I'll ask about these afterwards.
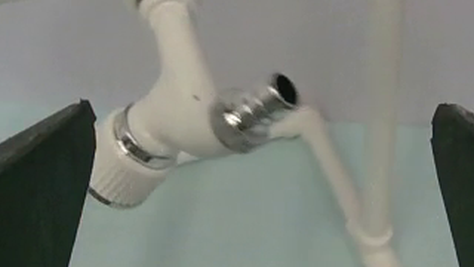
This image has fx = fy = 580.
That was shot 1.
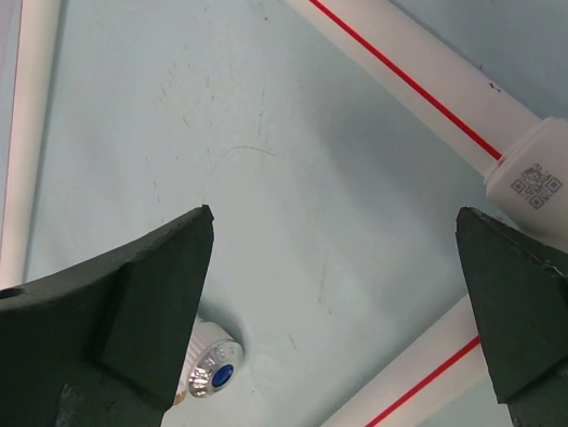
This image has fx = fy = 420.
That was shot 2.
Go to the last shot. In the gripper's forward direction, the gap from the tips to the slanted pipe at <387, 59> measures 4.2 cm.
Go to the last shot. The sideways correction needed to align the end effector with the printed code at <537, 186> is 5.5 cm to the right.
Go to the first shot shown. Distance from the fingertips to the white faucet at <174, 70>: 10.0 cm.
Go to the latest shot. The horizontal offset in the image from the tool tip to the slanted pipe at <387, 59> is 1.9 cm to the right.
